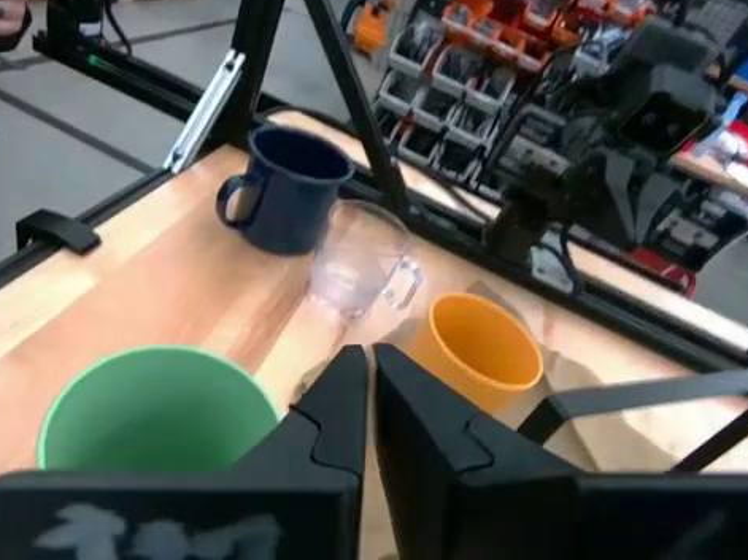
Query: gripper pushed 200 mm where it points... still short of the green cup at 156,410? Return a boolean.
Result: false
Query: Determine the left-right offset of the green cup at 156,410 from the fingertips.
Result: 3.2 in left.
